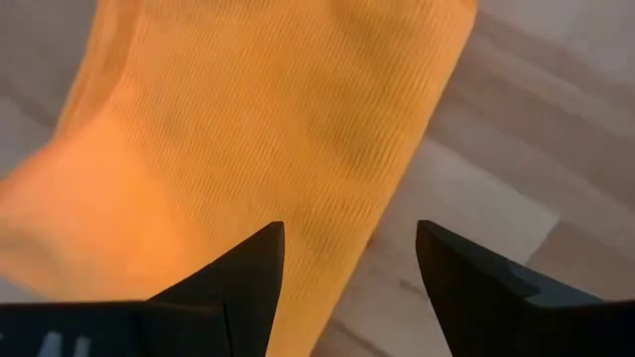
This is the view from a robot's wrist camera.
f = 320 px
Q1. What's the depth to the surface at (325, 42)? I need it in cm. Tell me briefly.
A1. The range from the camera to the surface at (325, 42) is 13.2 cm.

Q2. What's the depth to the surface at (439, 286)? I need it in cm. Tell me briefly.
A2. The range from the camera to the surface at (439, 286) is 8.9 cm.

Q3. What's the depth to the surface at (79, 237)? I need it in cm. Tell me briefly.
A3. The range from the camera to the surface at (79, 237) is 15.4 cm.

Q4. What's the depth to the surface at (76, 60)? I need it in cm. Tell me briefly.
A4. The range from the camera to the surface at (76, 60) is 17.0 cm.

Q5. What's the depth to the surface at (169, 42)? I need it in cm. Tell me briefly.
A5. The range from the camera to the surface at (169, 42) is 14.7 cm.

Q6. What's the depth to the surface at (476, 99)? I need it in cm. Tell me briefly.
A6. The range from the camera to the surface at (476, 99) is 12.7 cm.

